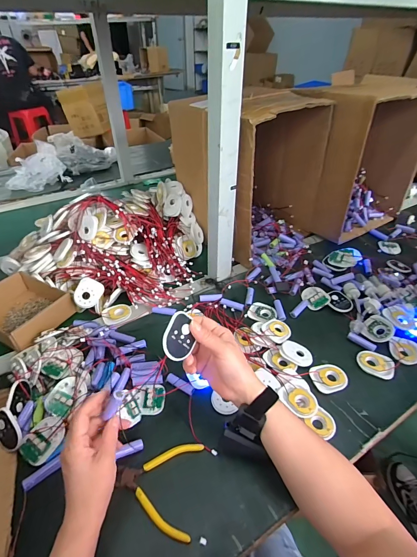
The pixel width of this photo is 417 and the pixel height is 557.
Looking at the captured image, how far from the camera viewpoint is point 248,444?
393 mm

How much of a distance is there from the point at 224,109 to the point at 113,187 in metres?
0.776

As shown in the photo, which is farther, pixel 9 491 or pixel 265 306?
pixel 265 306

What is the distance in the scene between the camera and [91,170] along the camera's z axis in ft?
3.905

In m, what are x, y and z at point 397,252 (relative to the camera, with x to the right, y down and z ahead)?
(0.469, -0.065, 0.743)

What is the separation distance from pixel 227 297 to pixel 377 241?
451mm

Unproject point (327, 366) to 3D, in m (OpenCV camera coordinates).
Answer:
(0.203, 0.150, 0.510)

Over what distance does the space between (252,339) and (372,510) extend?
0.285 m

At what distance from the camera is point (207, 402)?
0.472m

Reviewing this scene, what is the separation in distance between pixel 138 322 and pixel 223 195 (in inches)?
12.14

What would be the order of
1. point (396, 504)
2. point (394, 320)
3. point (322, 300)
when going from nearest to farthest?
point (394, 320)
point (322, 300)
point (396, 504)

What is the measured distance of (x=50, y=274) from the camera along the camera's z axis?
642 mm

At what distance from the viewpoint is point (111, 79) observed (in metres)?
0.946

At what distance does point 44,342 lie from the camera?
0.524 metres

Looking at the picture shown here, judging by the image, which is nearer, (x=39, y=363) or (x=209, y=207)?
(x=39, y=363)

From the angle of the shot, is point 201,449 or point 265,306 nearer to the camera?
point 201,449

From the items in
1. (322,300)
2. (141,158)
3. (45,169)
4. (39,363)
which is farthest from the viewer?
(141,158)

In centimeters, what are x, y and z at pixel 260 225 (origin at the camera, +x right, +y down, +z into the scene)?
(14.1, -14.5, 81.2)

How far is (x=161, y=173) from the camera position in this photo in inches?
46.65

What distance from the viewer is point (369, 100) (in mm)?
605

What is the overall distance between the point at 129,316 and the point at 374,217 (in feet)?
2.359

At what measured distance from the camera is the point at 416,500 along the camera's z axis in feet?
2.927

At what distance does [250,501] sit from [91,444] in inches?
8.27
